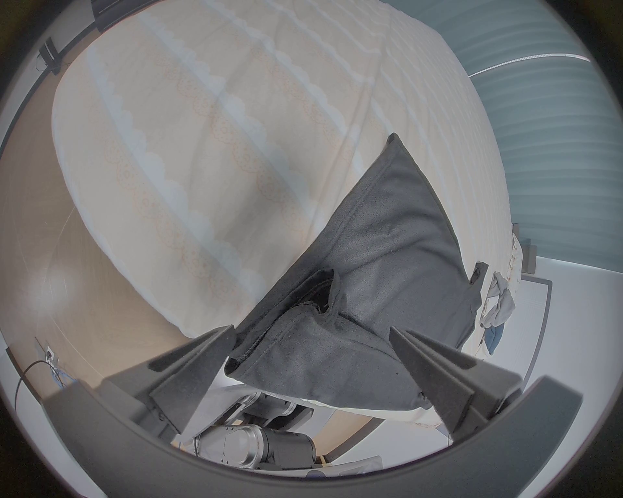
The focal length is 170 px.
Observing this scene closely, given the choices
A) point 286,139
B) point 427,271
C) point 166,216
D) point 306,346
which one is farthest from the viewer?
point 427,271

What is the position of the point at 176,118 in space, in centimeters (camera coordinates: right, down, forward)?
(-10.1, -9.9, 8.5)

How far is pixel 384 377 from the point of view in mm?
199

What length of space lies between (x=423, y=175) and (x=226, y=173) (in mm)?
228

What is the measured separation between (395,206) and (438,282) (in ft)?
0.531

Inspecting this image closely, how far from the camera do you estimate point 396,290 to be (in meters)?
0.184

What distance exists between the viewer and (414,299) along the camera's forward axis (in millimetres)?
205

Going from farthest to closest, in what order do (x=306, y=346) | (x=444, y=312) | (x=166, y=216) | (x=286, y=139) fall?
(x=444, y=312), (x=306, y=346), (x=286, y=139), (x=166, y=216)

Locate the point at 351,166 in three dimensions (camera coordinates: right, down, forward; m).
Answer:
(0.039, -0.080, 0.150)

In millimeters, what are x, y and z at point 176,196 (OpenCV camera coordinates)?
(-94, -37, 96)

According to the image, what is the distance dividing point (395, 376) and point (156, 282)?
0.326 metres

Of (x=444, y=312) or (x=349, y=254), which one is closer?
(x=349, y=254)

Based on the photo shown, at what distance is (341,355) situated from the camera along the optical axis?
0.531ft

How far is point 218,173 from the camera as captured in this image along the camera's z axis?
106 millimetres

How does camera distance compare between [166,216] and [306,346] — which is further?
[306,346]

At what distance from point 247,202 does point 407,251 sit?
7.06 inches

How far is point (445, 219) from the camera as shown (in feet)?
0.706

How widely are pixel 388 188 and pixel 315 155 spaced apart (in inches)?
3.45

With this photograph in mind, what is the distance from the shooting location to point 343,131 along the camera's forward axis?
0.464ft

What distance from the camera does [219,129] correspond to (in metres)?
0.101

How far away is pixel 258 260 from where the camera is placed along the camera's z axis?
0.410 feet

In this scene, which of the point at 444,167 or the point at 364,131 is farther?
the point at 444,167

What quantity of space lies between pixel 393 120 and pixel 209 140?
0.691 feet
